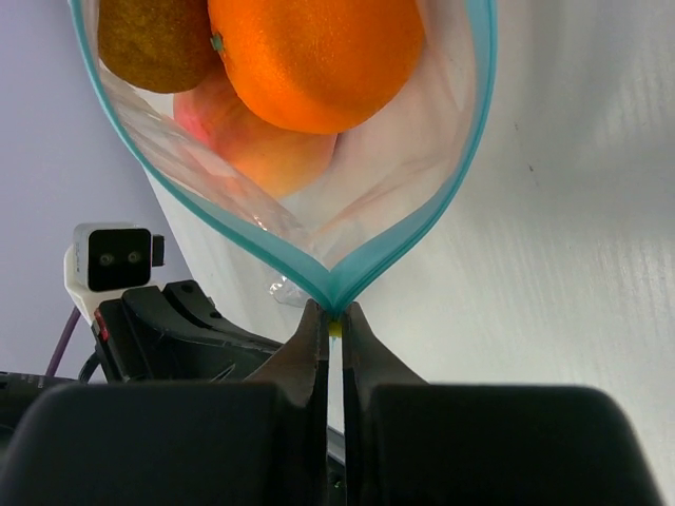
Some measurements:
true distance the point at 15,370 to the point at 72,362	6.0 centimetres
the point at 347,352 depth from viewpoint	9.7 centimetres
the point at 102,146 distance from viewpoint	57.3 centimetres
3D distance between the point at 102,146 and the point at 620,160	62.7 centimetres
the point at 620,160 vs the point at 39,286 farther	the point at 39,286
the point at 72,362 distance from viewpoint	54.6 centimetres
farther object (the point at 296,17 | the point at 15,370)	the point at 15,370
the point at 39,286 / the point at 296,17 distance	56.5 centimetres
